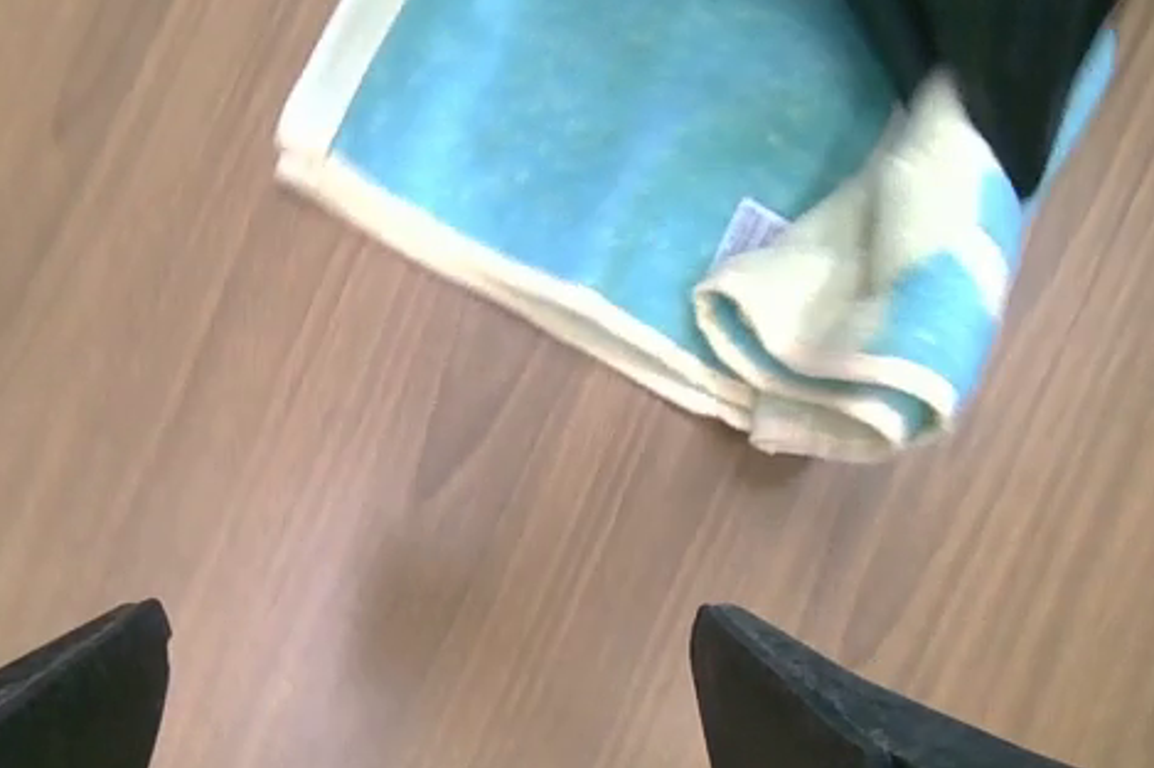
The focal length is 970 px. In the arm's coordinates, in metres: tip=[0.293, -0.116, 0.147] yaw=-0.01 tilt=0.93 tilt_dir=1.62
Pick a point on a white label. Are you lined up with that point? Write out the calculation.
White label: at (751, 230)
Where the gripper would land, going straight down: (485, 587)
Gap right in the picture ≈ 0.080 m
Gap up in the picture ≈ 0.104 m
Picture right, in the arm's axes = (cos(yaw), sin(yaw)) = (cos(-0.01), sin(-0.01)) = (1.000, -0.010)
Picture up, in the arm's axes = (-sin(yaw), cos(yaw)) = (0.010, 1.000)
Move = gap right × picture right + gap up × picture up = 0.080 × (1.000, -0.010) + 0.104 × (0.010, 1.000) = (0.081, 0.103) m
Goal = tip + move = (0.293, -0.116) + (0.081, 0.103) = (0.374, -0.013) m
Distance to move = √(0.081² + 0.103²) = 0.131 m
Lined up (within 0.02 m)? 0.131 ≥ 0.02, so no
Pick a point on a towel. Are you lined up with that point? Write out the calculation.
Towel: at (577, 109)
Where the gripper would land, going straight down: (485, 587)
Gap right in the picture ≈ 0.030 m
Gap up in the picture ≈ 0.141 m
Picture right, in the arm's axes = (cos(yaw), sin(yaw)) = (cos(-0.01), sin(-0.01)) = (1.000, -0.010)
Picture up, in the arm's axes = (-sin(yaw), cos(yaw)) = (0.010, 1.000)
Move = gap right × picture right + gap up × picture up = 0.030 × (1.000, -0.010) + 0.141 × (0.010, 1.000) = (0.031, 0.141) m
Goal = tip + move = (0.293, -0.116) + (0.031, 0.141) = (0.324, 0.025) m
Distance to move = √(0.031² + 0.141²) = 0.144 m
Lined up (within 0.02 m)? 0.144 ≥ 0.02, so no
